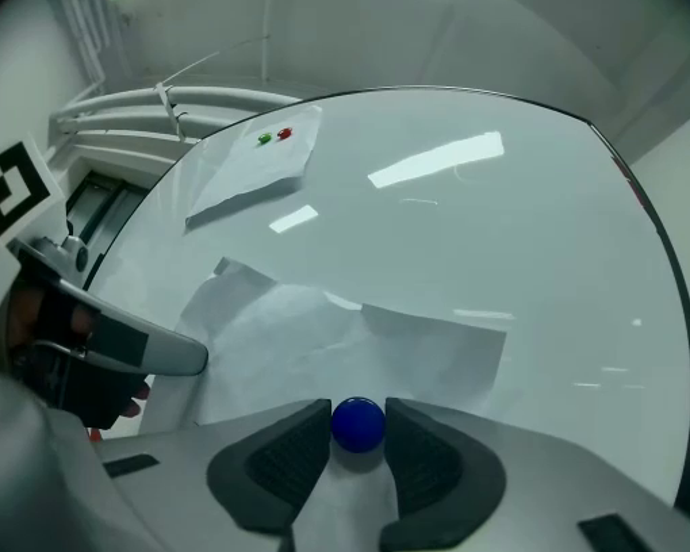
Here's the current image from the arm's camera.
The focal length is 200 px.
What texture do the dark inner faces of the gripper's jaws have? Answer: Fine ridges
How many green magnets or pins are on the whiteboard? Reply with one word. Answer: One
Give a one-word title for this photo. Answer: Whiteboard
Distance of the spot at x=260, y=378 from the lens (mm)? Number only. Answer: 119
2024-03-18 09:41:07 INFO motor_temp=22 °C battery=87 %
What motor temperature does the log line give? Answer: The log line gives a motor temperature of 22 °C.
